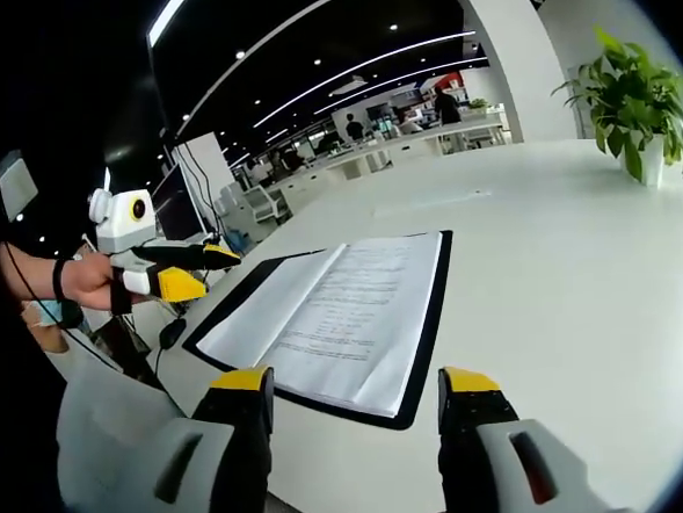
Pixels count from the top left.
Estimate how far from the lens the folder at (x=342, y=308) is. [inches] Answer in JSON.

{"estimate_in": 12}

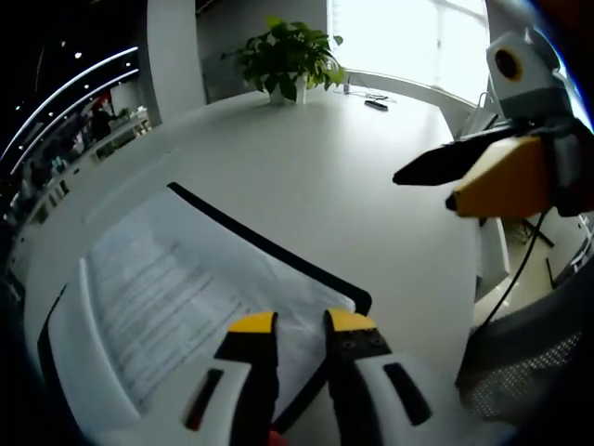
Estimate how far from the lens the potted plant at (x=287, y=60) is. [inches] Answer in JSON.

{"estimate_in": 16}

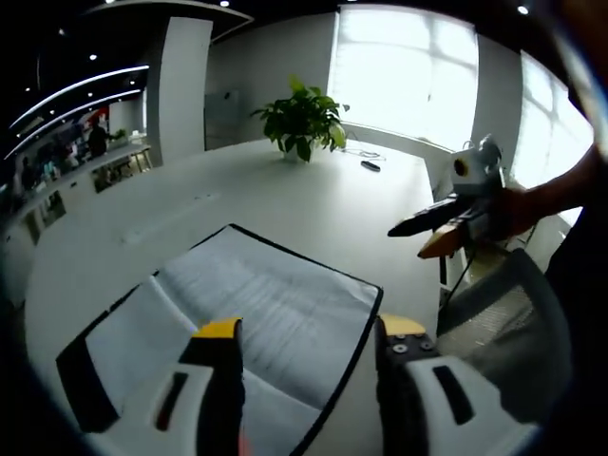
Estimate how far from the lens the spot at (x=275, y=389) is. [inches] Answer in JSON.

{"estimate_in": 6}

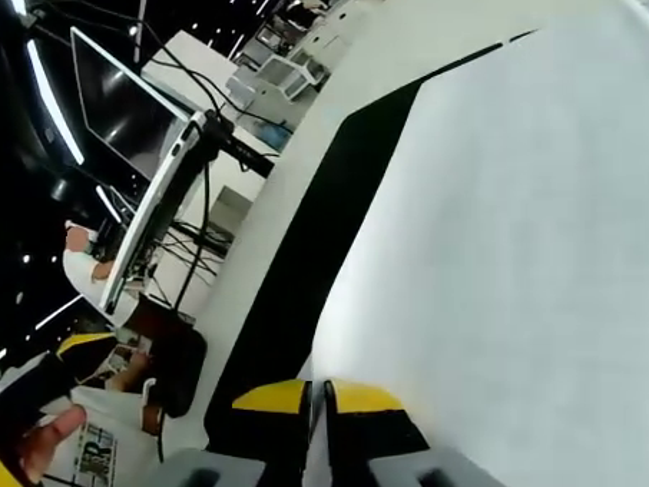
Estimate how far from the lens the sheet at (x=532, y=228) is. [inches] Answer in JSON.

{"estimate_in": 3}

